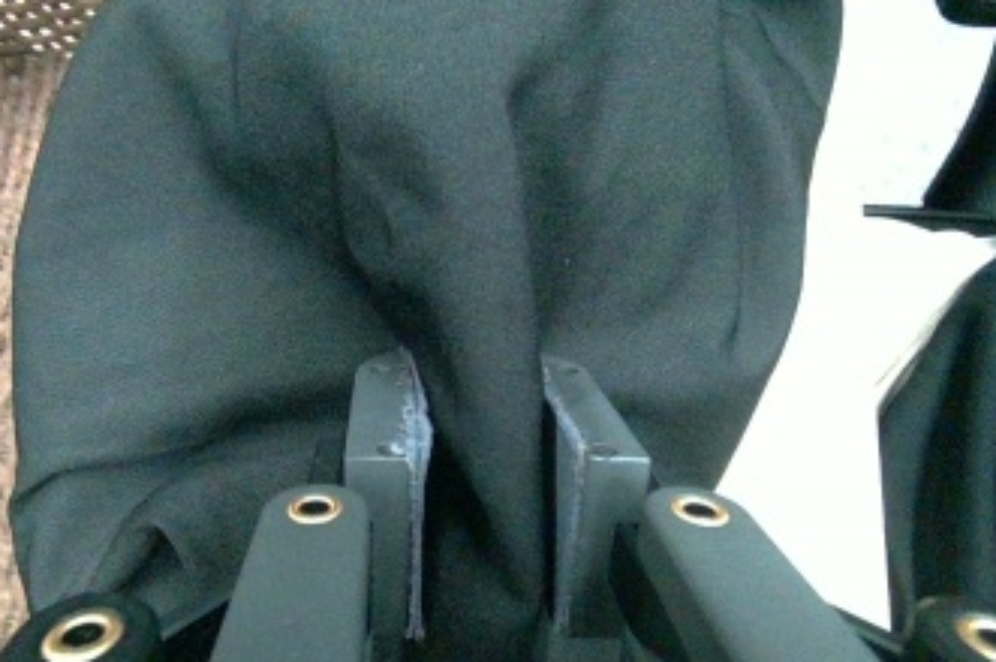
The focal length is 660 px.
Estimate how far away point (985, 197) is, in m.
0.44
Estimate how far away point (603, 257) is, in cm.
10.9
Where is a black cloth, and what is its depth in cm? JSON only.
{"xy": [482, 185], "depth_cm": 8.5}
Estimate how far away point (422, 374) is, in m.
0.10
